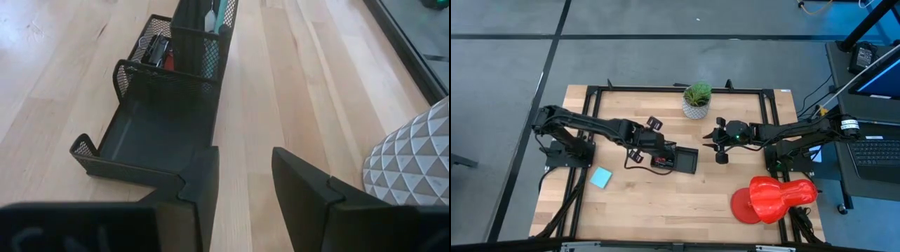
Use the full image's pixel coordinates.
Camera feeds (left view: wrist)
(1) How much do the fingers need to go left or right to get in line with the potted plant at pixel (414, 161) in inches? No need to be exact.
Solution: Right: 6 in.
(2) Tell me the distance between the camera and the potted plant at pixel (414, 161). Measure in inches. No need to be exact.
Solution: About 7 in.
